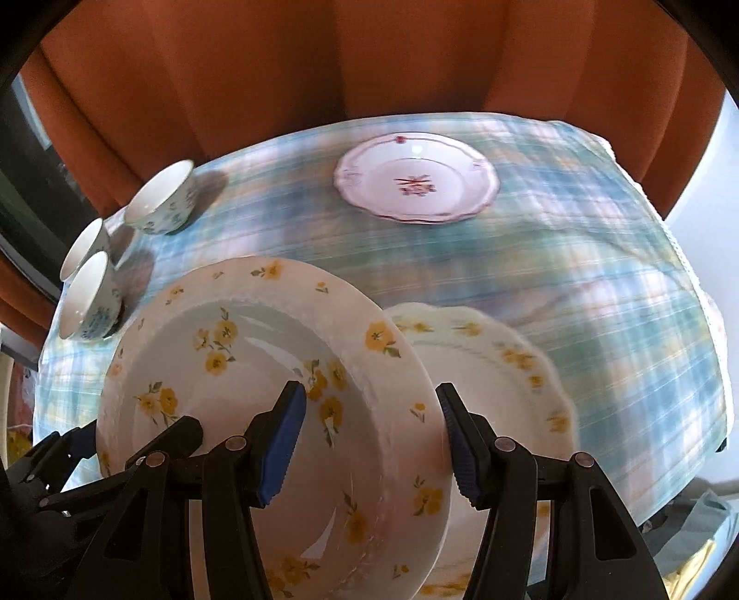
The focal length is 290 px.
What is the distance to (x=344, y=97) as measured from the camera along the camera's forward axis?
334 millimetres

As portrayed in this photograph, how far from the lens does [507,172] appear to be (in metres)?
0.296

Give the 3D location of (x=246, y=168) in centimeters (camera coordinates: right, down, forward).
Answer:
(-18.3, -22.4, 36.2)

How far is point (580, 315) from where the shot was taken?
0.206 m

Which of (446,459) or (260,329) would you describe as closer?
(446,459)

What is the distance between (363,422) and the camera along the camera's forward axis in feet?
0.320

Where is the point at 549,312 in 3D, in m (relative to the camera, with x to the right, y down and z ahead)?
(0.158, -0.003, 0.211)

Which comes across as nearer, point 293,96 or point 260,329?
point 260,329

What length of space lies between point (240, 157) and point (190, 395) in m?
0.402

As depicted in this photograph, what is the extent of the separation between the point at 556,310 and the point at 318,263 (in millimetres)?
222

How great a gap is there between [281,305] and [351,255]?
0.499 feet

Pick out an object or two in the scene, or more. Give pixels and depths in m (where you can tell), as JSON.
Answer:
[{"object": "pink-flowered plate", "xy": [416, 183], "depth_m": 0.290}, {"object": "orange curtain", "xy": [277, 69]}]

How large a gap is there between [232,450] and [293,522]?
62mm

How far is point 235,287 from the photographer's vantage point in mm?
126

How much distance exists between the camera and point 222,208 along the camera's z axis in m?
0.324

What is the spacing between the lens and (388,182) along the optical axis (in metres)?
0.295

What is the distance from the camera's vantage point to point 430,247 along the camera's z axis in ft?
0.836

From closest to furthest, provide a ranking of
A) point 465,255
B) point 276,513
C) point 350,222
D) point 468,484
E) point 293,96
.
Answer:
1. point 468,484
2. point 276,513
3. point 465,255
4. point 350,222
5. point 293,96
